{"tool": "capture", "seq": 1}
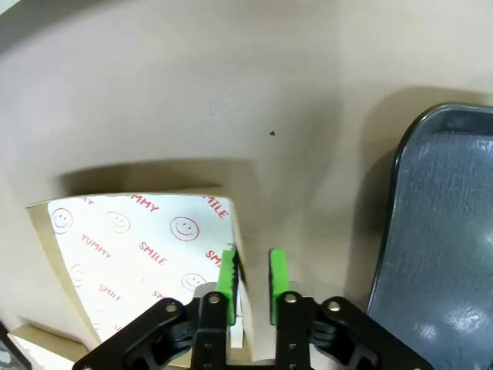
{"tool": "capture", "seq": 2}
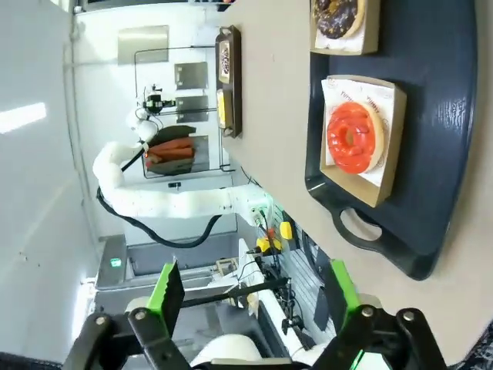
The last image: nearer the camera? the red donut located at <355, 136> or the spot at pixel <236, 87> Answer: the red donut located at <355, 136>
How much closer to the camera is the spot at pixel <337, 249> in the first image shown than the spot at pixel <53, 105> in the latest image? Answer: 249 centimeters
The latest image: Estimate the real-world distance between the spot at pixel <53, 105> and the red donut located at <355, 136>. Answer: roughly 350 centimeters
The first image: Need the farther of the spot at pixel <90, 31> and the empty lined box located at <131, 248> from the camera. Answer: the empty lined box located at <131, 248>
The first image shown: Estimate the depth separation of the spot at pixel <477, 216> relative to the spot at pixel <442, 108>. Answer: roughly 4 centimeters
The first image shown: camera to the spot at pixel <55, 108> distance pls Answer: roughly 14 centimeters
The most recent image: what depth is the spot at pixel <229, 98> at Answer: roughly 94 centimeters
